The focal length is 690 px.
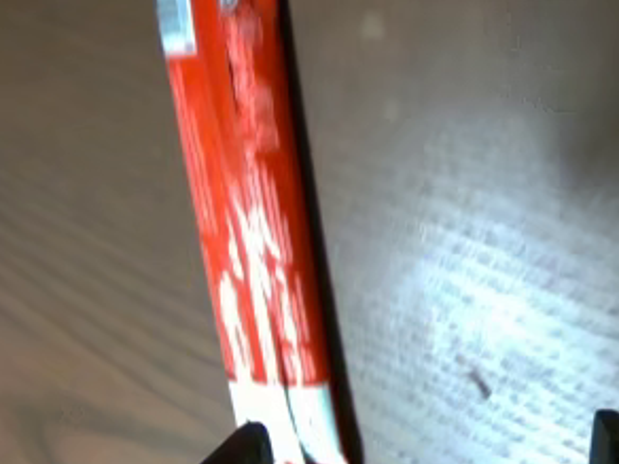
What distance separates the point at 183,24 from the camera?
158 mm

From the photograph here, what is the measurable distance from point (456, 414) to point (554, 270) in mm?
45

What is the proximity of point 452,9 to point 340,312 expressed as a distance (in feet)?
0.252

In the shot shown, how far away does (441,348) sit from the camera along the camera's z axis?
158 millimetres

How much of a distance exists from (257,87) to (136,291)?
81 mm

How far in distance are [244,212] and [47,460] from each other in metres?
0.148

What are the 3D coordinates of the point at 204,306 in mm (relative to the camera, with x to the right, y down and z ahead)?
(-28, 20, 195)

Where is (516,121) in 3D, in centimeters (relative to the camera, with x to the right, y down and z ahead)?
(4.2, -2.2, 13.3)

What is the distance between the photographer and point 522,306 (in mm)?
144

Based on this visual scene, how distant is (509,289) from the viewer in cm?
14.4

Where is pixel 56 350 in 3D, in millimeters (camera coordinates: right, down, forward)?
(-80, 38, 237)

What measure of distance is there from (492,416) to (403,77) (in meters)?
0.080

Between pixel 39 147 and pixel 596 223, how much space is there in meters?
0.159

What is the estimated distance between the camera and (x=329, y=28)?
15.0 cm

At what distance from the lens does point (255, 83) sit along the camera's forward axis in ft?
0.510

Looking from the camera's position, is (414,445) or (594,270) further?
(414,445)

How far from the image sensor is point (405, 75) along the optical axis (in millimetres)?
144

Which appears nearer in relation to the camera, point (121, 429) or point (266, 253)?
point (266, 253)

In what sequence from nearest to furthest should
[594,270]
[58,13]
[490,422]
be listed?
1. [594,270]
2. [490,422]
3. [58,13]

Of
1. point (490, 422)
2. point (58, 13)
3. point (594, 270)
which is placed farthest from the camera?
point (58, 13)

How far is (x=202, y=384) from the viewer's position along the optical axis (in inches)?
8.07

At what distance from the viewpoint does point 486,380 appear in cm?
15.4

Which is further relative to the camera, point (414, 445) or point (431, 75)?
point (414, 445)
